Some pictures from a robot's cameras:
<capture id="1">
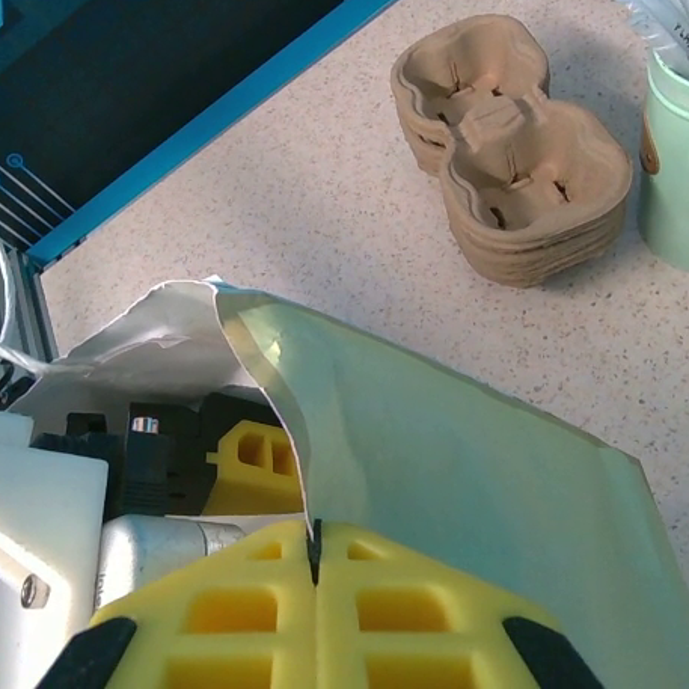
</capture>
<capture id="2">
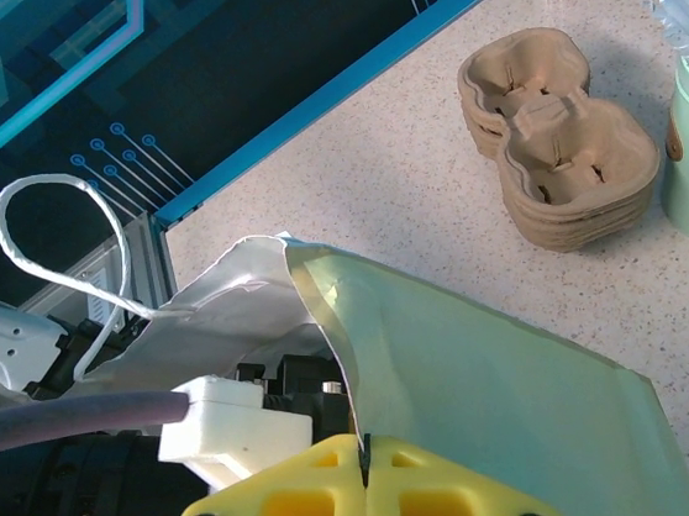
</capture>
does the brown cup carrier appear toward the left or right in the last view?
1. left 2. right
2
